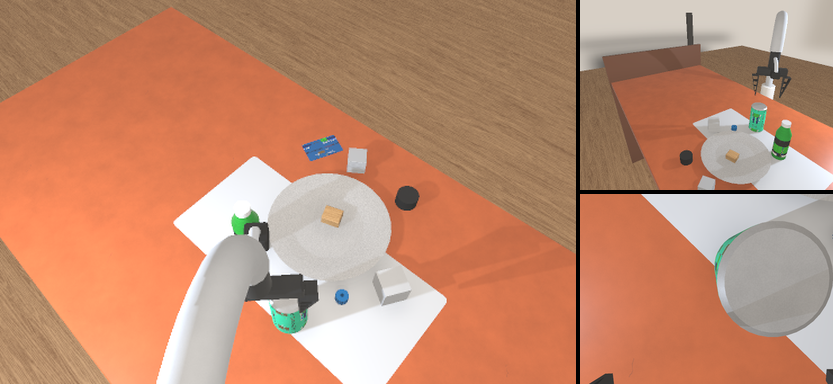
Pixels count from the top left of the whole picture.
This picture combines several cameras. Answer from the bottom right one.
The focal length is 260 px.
Find: distance between gripper tips and the can. (in centimeters) 5.9
